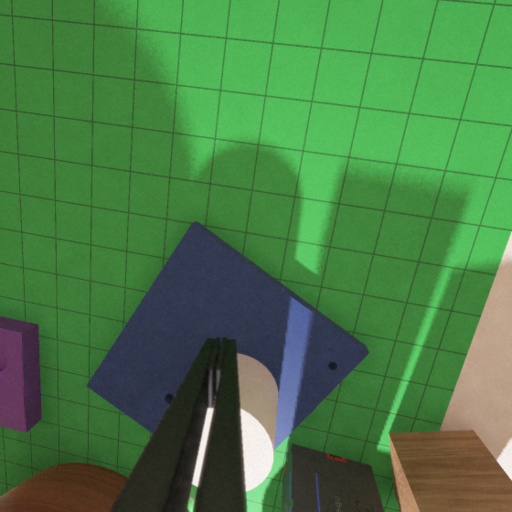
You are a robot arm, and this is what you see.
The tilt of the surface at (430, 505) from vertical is 0 degrees.
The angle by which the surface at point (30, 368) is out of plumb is 0 degrees.
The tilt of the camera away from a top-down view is 14 degrees.
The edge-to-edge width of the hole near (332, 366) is 5mm.
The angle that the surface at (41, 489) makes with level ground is 72 degrees.
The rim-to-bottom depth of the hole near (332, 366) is 5mm.
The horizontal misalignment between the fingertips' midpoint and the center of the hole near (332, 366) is 67mm.
